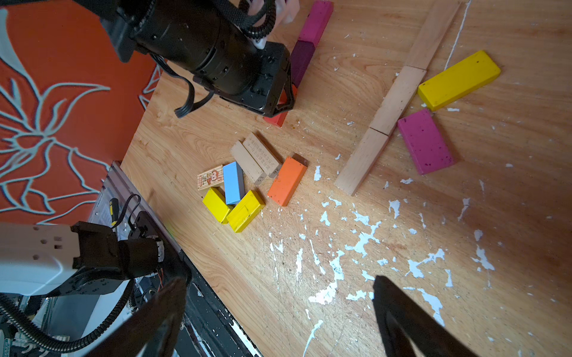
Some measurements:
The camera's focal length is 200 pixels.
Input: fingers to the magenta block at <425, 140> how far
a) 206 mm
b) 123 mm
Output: a)
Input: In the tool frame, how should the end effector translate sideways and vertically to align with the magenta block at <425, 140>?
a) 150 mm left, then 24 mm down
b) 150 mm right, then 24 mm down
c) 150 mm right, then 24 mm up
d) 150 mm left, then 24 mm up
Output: c)
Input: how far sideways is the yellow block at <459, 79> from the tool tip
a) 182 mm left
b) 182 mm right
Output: b)
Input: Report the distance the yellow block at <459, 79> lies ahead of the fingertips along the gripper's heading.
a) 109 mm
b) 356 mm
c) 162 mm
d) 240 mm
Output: c)
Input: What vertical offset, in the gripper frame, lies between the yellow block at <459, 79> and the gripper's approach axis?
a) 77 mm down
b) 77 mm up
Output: b)
